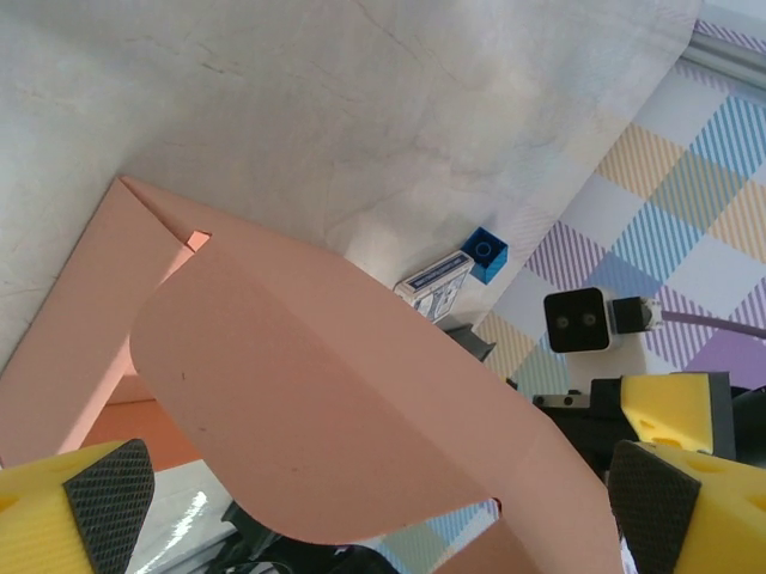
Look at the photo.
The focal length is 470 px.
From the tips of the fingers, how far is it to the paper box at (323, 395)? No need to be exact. 2 cm
